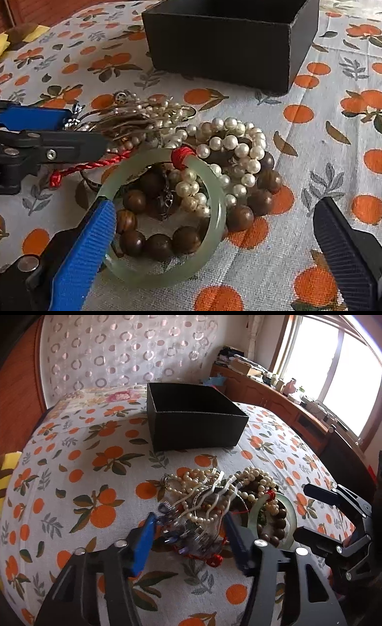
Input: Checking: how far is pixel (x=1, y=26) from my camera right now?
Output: 77.4 cm
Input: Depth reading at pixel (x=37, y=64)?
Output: 34.1 cm
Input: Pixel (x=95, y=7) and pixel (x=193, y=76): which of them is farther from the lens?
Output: pixel (x=95, y=7)
